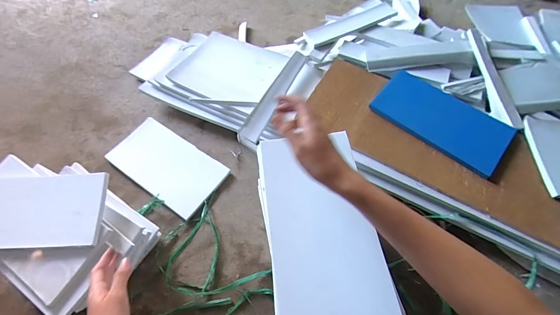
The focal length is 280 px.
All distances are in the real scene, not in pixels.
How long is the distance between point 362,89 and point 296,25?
430mm

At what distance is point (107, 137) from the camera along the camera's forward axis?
2.455ft

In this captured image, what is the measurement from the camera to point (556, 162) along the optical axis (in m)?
0.777

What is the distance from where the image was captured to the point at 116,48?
925 mm

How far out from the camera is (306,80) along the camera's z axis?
72.4 cm

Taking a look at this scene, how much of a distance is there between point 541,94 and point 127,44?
1194mm

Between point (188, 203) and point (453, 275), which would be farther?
point (188, 203)

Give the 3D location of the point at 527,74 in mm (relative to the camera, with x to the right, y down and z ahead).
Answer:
(650, -218, 756)

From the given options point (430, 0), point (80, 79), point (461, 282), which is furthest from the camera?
point (430, 0)

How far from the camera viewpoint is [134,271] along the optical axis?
55.9 cm

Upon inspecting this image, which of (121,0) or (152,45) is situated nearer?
(152,45)

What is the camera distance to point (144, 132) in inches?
29.05

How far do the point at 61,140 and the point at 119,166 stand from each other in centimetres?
20.1

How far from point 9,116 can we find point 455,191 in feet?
3.793

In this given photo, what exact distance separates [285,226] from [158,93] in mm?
559

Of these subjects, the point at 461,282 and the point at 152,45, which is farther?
the point at 152,45

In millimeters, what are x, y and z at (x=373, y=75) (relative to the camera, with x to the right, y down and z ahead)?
(236, -208, 722)

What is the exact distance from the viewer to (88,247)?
0.468 m

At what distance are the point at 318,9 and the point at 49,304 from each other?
1094 millimetres

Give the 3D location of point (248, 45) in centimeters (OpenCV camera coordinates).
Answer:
(-9.0, -31.7, 79.2)

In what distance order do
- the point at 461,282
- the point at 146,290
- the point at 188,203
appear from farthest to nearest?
the point at 188,203 → the point at 146,290 → the point at 461,282

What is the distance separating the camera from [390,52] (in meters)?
0.757

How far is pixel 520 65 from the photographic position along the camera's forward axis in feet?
2.597
